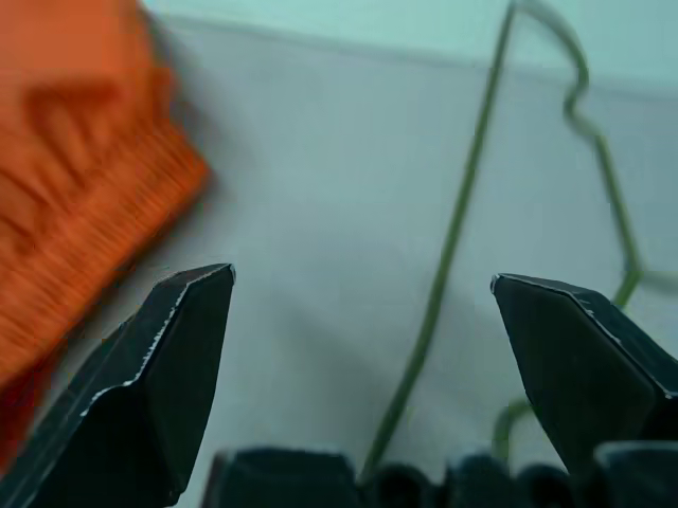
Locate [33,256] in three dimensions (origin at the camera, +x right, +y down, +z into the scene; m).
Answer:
(-0.099, 0.002, 0.136)

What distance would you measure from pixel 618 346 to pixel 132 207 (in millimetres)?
146

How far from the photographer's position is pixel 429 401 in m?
0.140

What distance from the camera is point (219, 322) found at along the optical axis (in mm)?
88

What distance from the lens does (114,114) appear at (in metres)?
0.151

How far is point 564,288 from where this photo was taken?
0.256ft

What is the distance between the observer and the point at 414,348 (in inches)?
5.81

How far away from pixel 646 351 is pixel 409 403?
3.46 inches

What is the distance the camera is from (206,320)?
78 millimetres

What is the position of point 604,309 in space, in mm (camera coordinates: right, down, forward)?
(46, 10, 70)

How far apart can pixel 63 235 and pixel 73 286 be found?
18 millimetres

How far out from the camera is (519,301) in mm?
91

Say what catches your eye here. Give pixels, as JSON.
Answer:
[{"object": "thin olive wire hanger", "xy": [455, 230]}]

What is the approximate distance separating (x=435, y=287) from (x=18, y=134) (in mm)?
161

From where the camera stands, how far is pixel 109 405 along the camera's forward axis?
2.13 inches

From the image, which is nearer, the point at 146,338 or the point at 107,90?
the point at 146,338

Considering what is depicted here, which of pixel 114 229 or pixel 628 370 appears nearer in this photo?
pixel 628 370
